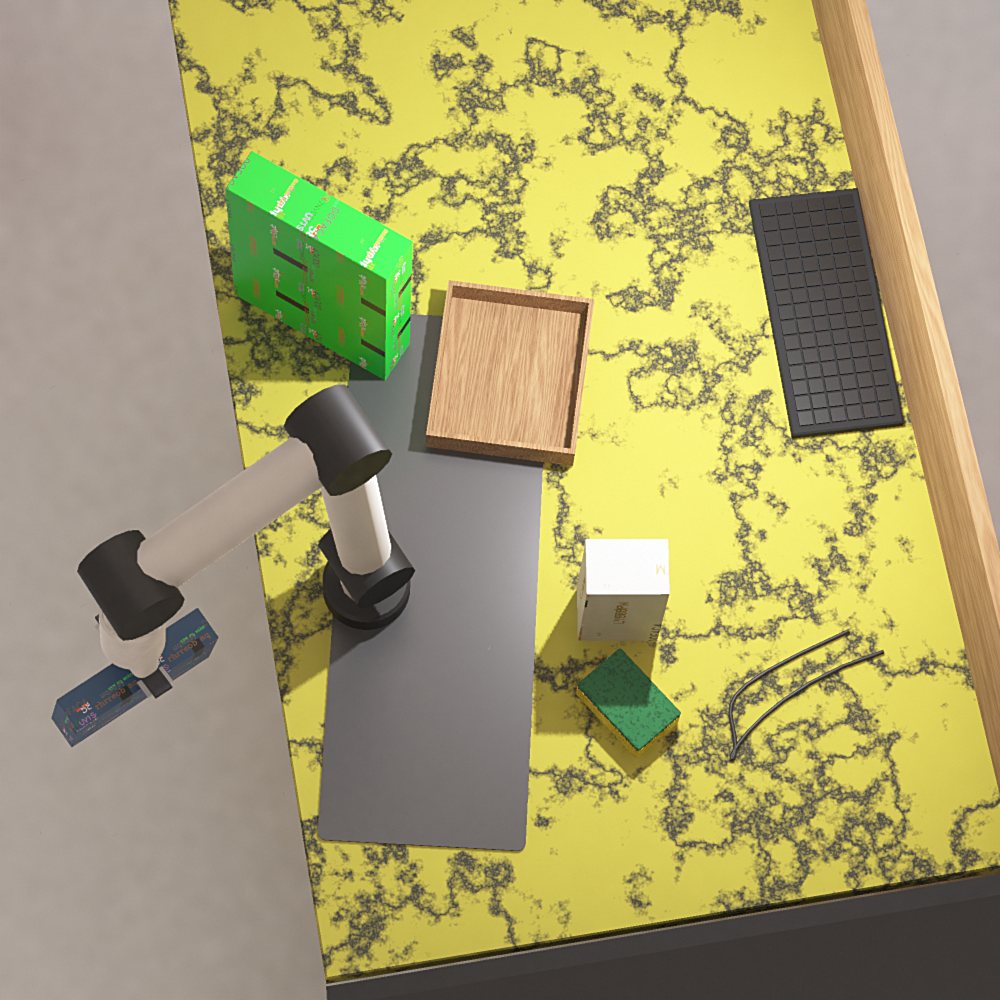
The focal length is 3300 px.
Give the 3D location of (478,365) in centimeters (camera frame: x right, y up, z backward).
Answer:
(-2.5, 15.5, -379.7)

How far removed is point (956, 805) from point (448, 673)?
0.580 metres

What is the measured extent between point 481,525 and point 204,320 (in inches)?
43.17

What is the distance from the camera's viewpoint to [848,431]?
378.8cm

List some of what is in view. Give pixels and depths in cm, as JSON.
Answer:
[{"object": "box", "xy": [319, 265], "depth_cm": 359.9}, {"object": "sponge", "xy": [628, 702], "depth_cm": 363.3}]

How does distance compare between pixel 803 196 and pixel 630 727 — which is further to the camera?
pixel 803 196

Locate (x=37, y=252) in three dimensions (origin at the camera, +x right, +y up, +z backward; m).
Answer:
(-0.665, 0.356, -4.739)

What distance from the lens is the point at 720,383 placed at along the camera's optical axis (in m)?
3.808

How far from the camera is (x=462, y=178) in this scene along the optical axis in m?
3.888

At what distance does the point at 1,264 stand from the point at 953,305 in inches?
54.01

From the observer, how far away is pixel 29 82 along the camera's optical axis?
15.861 feet

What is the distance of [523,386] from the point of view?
3.790m

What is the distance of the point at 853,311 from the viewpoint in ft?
12.558

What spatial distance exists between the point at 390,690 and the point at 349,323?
1.358 ft

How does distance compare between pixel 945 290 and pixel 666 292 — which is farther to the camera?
pixel 945 290

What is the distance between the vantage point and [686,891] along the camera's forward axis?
3594mm

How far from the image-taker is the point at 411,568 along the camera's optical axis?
11.758 ft
